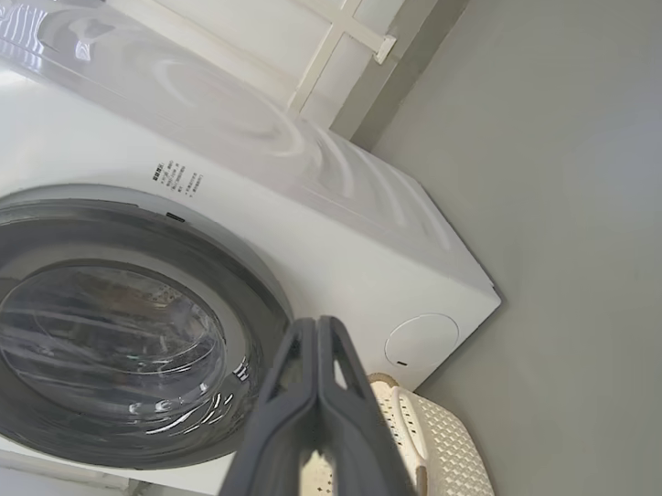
Which is closer to the camera if you compare pixel (40, 202) and pixel (509, 281)? -> pixel (40, 202)
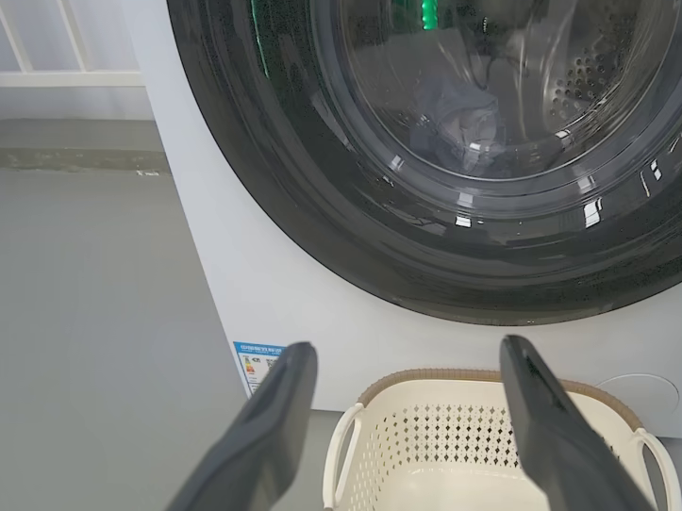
Which is closer to the camera if you compare pixel (248, 36) and pixel (144, 481)? -> pixel (248, 36)
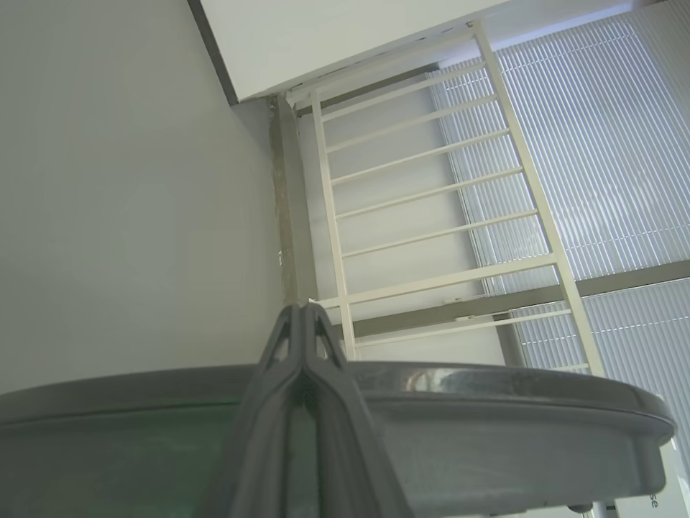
Which is closer to the camera if you compare pixel (665, 385) and pixel (157, 245)? -> pixel (157, 245)
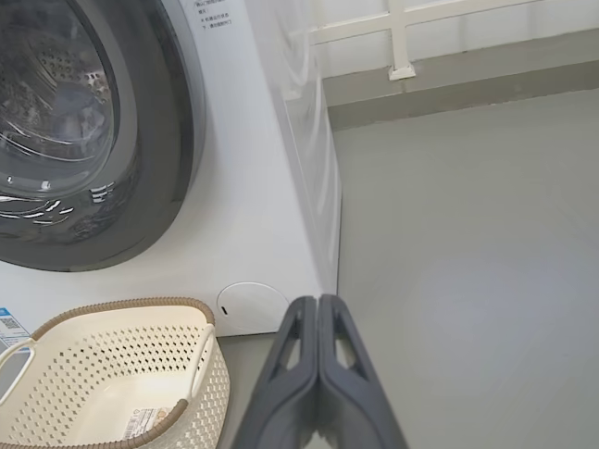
Which is closer to the camera if you compare pixel (453, 70) and pixel (584, 265)? -> pixel (584, 265)
